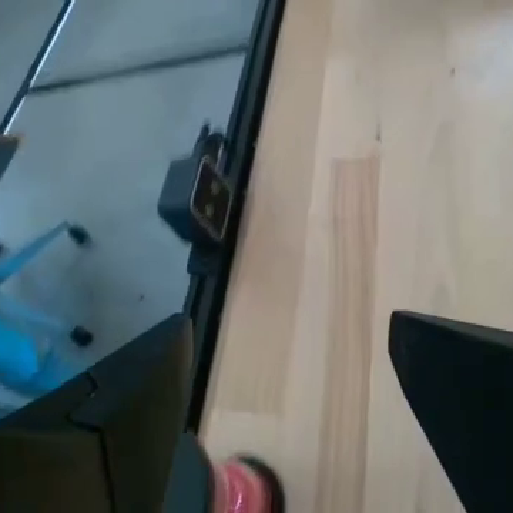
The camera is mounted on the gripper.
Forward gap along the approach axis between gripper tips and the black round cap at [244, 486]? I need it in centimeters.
7 cm.
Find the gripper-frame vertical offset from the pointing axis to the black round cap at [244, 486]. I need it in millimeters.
Down 125 mm.
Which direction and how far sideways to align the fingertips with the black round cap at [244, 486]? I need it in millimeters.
Left 15 mm.
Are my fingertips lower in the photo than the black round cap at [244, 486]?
No.
